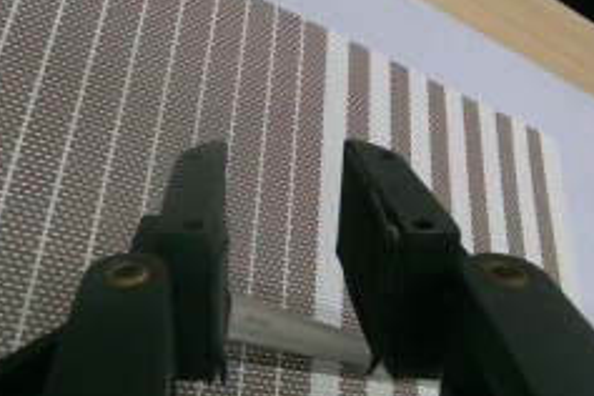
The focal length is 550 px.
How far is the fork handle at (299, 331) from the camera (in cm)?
16.5
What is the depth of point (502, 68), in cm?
28.5
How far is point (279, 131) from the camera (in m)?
0.197
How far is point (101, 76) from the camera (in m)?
0.170
